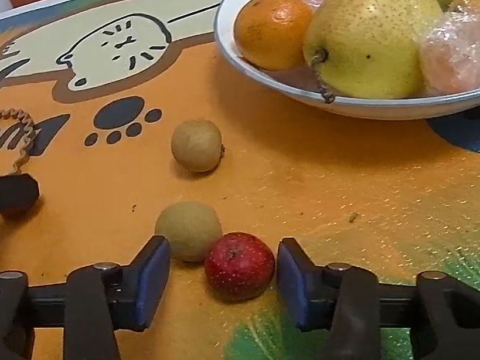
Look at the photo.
Is the width of the tan round fruit at (195, 139) too great for fingers that open to 0.01m? Answer: yes
Which way in the image, up or down, should the robot move the small red fruit at (240, 261) to put it at the tan round fruit at (195, 139)? Answer: up
